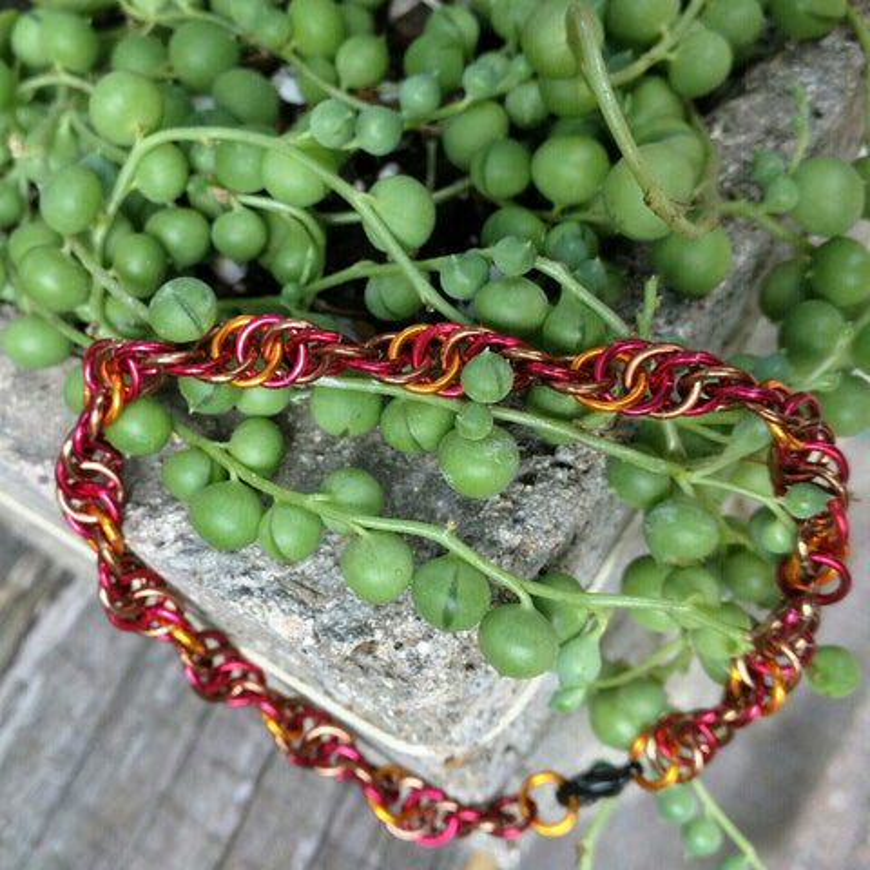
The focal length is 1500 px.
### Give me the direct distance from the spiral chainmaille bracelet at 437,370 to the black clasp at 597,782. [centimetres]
Somewhere around 5.3 cm.

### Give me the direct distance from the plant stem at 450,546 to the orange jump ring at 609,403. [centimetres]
Somewhere around 1.9 cm.

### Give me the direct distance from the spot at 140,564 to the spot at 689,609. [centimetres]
Somewhere around 5.4 cm.

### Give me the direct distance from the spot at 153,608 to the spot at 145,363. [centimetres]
Somewhere around 2.8 cm.

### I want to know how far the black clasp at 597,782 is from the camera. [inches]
It's about 6.4 in away.

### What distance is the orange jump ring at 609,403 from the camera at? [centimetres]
Roughly 13.0 cm.

